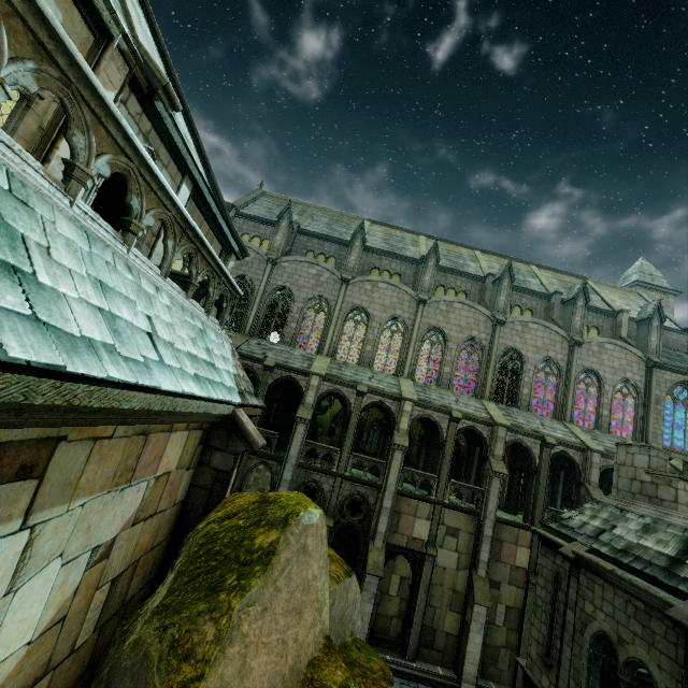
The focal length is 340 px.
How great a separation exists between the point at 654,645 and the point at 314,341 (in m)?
36.5

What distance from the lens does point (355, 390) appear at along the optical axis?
2205 centimetres

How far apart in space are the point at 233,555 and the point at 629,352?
32.1 m

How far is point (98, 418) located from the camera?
9.86 feet

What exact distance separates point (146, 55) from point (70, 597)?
8.85m

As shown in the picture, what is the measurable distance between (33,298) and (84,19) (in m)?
6.11

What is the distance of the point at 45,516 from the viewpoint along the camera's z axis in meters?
2.93

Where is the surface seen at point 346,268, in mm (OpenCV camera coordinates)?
(208, -5852, 26562)

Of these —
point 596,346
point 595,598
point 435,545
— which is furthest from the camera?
point 596,346

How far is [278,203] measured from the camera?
116ft

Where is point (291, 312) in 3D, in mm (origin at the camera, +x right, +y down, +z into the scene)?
(-3912, -2380, 25812)

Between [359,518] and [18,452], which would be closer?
[18,452]

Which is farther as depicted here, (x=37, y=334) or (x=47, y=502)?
(x=47, y=502)

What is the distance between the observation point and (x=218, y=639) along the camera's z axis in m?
3.45

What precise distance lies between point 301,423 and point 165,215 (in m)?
16.9

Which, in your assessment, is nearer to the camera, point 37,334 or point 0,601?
point 37,334

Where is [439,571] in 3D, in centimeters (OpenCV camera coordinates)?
(544, 1301, 1969)

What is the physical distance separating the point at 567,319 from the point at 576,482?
40.2 ft

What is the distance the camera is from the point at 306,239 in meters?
30.9

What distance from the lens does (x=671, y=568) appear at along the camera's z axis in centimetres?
816

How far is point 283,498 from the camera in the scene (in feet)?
16.8

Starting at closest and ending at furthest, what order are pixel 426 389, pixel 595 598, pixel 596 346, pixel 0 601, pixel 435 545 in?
pixel 0 601
pixel 595 598
pixel 435 545
pixel 426 389
pixel 596 346

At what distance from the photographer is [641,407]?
25.5 m
